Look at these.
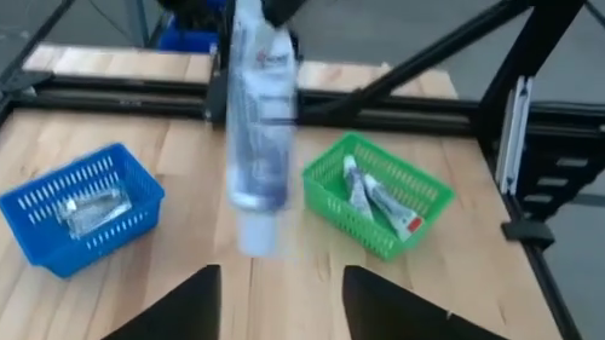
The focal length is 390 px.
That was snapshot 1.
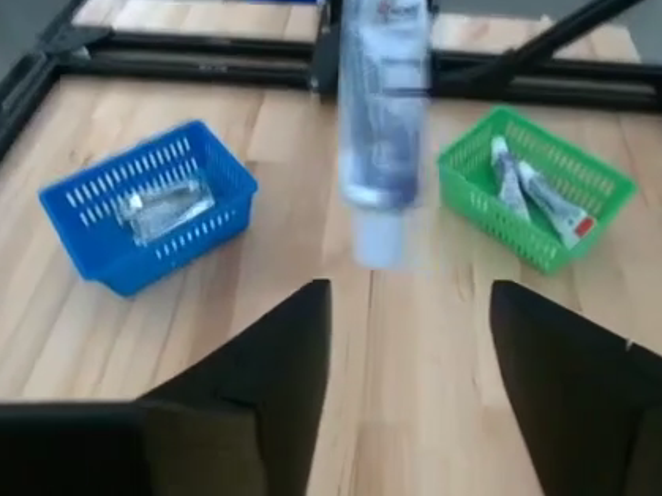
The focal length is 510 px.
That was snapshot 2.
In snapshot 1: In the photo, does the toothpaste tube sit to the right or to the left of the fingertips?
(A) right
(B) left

A

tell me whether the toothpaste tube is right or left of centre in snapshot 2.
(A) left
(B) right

B

